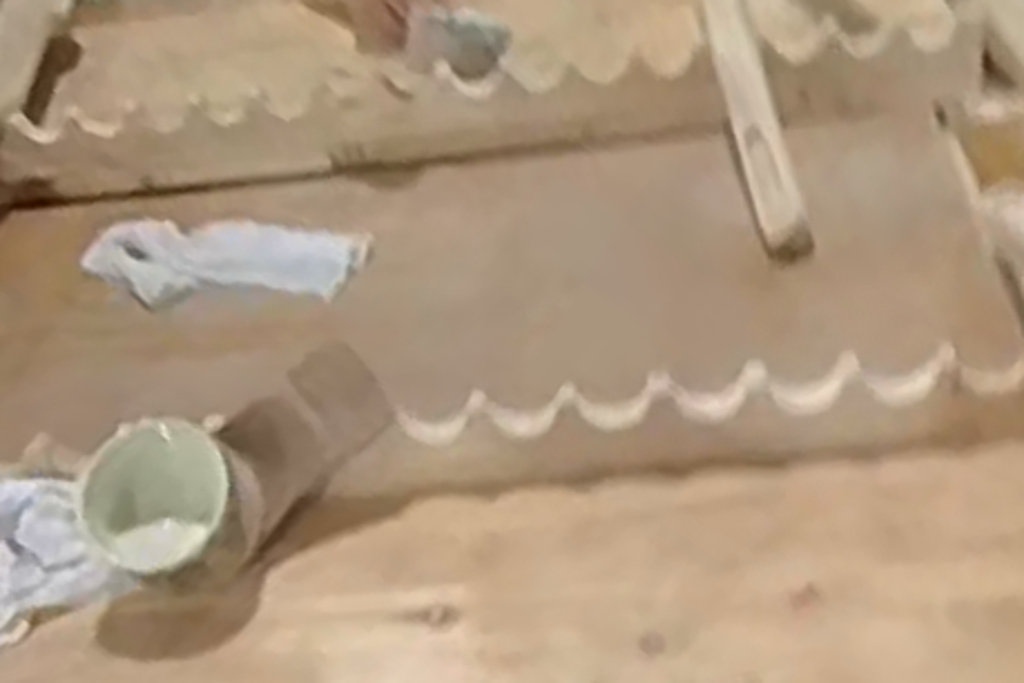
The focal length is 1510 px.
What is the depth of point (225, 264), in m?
1.11
